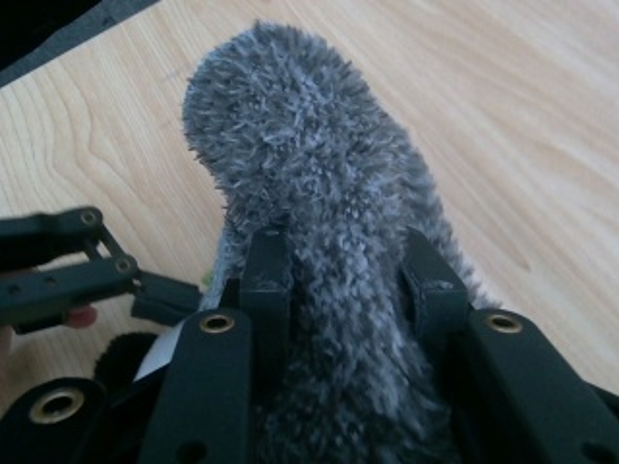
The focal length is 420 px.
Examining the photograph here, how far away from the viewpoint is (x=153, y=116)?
274 millimetres

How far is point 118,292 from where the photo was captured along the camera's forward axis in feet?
0.51

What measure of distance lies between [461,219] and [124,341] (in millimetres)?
176

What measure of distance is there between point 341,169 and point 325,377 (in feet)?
0.14

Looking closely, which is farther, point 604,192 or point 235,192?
point 604,192

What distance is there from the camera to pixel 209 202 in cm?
24.8

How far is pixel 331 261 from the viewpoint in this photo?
85mm

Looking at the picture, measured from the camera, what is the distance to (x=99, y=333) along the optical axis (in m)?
0.23

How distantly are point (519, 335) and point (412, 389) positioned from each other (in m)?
0.02

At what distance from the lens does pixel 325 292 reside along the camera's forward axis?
0.271 feet

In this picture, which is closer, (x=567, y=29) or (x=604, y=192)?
(x=604, y=192)

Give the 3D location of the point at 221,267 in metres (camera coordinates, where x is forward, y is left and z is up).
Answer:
(0.106, 0.022, -0.009)

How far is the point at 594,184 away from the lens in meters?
0.23

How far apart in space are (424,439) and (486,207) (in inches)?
7.21

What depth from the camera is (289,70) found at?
0.315ft

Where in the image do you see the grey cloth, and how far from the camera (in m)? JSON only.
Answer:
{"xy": [308, 165], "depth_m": 0.094}

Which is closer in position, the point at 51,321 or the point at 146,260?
the point at 51,321

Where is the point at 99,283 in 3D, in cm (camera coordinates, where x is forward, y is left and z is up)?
(14.6, 7.4, -1.8)
